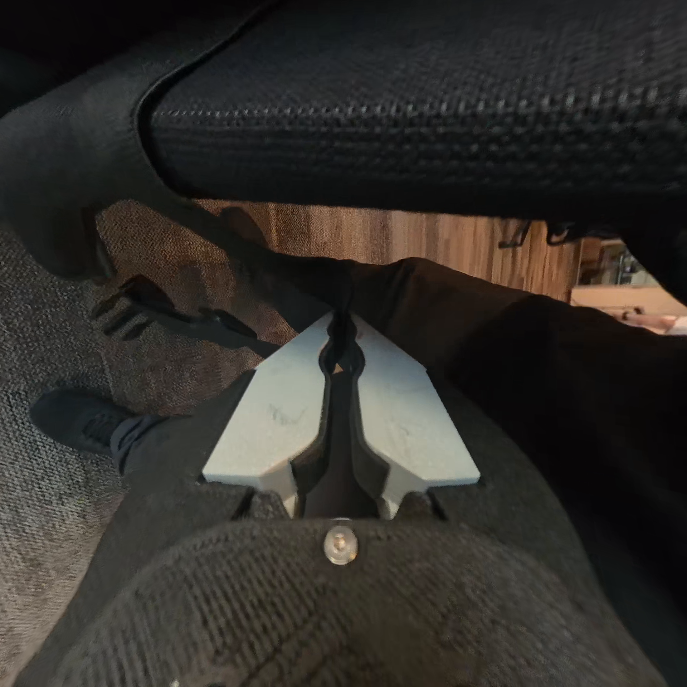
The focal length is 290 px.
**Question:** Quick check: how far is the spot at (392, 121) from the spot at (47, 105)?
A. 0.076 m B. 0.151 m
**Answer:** B

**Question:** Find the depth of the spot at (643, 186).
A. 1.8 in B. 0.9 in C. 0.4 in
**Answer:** A

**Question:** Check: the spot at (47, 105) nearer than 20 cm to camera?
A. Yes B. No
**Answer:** A

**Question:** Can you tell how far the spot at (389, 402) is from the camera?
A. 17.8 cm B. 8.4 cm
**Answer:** B

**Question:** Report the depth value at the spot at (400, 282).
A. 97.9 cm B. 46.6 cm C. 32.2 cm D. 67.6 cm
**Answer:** C

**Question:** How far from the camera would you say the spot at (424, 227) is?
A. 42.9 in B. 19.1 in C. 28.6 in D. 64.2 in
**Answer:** D

